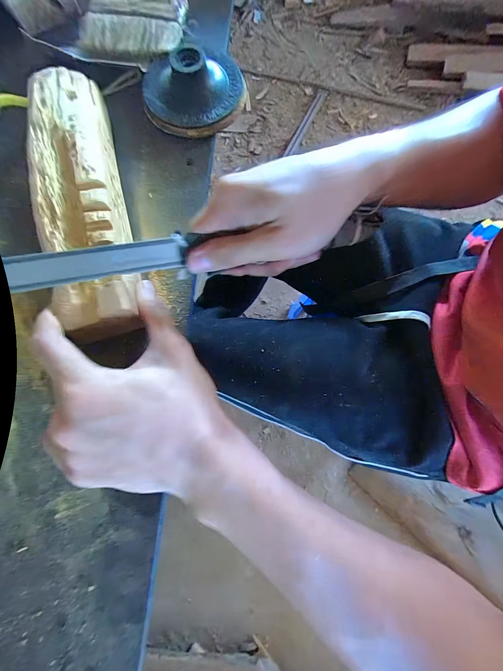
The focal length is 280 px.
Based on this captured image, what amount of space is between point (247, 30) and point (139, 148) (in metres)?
1.515

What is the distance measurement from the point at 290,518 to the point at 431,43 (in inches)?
70.16

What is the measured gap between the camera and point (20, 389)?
21.2cm

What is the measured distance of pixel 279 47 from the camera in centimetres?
121.7

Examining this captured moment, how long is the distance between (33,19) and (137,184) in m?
0.196

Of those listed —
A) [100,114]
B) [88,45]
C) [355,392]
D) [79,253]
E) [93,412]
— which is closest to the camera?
[93,412]

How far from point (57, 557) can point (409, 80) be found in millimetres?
1728

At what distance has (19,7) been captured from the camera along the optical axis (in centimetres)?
25.5

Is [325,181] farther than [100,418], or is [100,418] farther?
[325,181]

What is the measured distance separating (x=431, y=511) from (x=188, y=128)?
107.6 centimetres

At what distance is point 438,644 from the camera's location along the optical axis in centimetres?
16.9

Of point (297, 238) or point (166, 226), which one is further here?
point (166, 226)

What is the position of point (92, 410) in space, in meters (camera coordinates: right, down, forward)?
(-0.083, 0.039, 0.148)

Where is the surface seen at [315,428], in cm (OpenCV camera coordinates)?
(9.0, 13.2, 40.2)

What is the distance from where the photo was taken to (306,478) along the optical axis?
0.889m

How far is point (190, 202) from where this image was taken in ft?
0.797

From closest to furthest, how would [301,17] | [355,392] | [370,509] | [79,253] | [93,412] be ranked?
[93,412] → [79,253] → [355,392] → [370,509] → [301,17]

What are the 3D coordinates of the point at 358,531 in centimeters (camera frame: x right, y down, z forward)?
(7.0, 12.8, 18.5)

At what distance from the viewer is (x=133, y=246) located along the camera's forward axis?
0.182 m

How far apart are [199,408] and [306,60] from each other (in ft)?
5.238

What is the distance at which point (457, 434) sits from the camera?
0.323m

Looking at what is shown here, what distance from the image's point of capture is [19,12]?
0.257 meters

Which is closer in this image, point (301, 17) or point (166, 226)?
point (166, 226)
